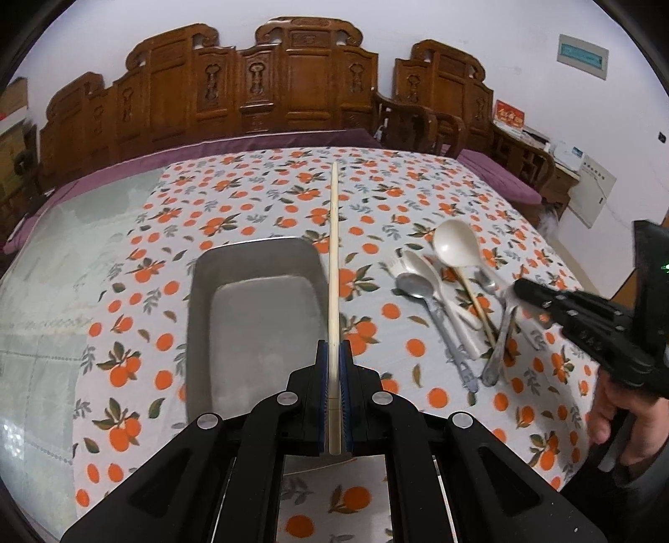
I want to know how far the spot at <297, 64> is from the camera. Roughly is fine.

0.88 meters

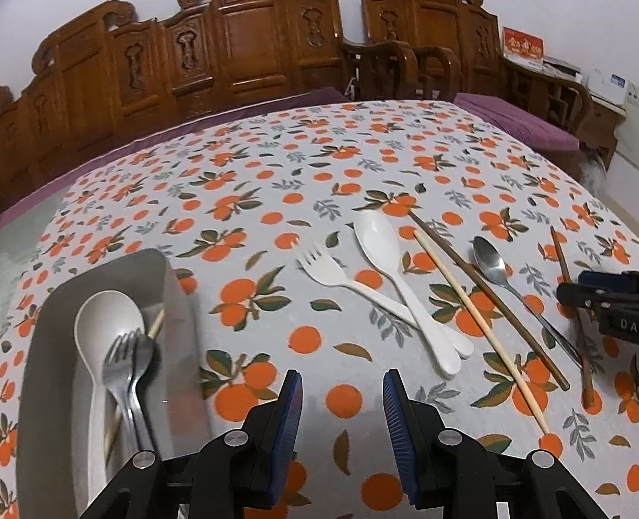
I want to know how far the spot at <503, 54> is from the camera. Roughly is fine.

1.11 meters

